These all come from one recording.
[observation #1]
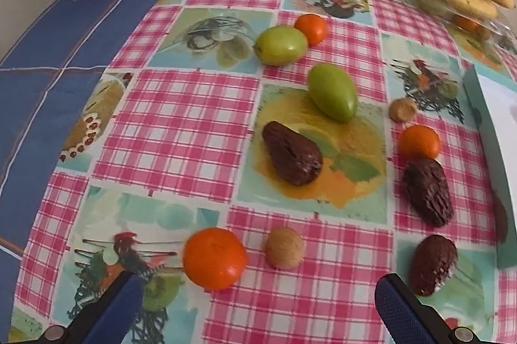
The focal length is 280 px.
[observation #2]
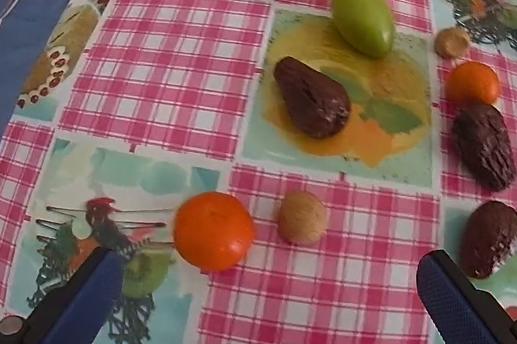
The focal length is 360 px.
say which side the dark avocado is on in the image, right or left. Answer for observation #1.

Right

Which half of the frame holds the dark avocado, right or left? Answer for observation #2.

Right

